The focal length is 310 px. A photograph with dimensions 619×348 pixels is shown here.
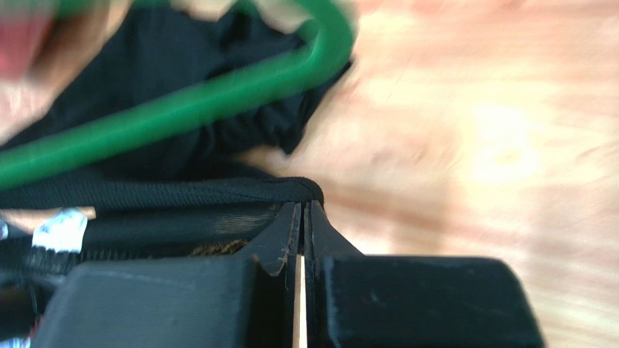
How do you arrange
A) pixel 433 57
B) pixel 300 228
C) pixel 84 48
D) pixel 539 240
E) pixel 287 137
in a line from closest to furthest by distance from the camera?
1. pixel 300 228
2. pixel 539 240
3. pixel 433 57
4. pixel 287 137
5. pixel 84 48

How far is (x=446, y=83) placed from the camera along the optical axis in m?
0.194

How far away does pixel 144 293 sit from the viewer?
3.2 centimetres

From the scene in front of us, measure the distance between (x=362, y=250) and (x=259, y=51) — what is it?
0.525 feet

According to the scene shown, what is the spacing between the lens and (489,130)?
0.181 m

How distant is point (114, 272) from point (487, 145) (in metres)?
0.196

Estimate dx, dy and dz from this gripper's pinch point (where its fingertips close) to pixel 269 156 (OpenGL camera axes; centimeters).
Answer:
(-2.8, 3.0, -10.1)

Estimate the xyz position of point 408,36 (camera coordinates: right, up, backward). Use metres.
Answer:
(0.069, 0.092, -0.207)

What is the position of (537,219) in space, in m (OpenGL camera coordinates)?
(0.125, -0.025, -0.167)

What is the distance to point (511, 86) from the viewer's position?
0.178 m

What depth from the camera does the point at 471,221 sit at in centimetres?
18.1

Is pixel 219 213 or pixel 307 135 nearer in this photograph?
pixel 219 213

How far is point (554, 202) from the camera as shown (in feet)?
0.538

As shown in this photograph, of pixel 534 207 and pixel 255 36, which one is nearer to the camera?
pixel 534 207

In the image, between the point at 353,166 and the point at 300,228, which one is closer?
the point at 300,228

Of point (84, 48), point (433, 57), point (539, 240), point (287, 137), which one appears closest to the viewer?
point (539, 240)

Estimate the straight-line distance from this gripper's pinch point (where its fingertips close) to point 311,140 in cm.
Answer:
9.4

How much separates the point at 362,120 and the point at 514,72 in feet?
0.303

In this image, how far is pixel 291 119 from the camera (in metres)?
0.230

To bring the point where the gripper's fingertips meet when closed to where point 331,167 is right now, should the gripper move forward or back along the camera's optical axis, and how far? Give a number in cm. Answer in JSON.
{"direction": "forward", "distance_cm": 7.6}

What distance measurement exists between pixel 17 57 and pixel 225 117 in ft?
0.871

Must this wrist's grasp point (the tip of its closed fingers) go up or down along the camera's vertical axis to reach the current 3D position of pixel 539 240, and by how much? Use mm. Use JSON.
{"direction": "down", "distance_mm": 19}

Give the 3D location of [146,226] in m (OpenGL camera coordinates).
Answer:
(-0.098, -0.033, -0.192)

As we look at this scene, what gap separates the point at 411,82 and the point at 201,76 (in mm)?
155

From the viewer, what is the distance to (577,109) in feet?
0.535

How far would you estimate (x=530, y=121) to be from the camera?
172mm

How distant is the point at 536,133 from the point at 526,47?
1.98 inches
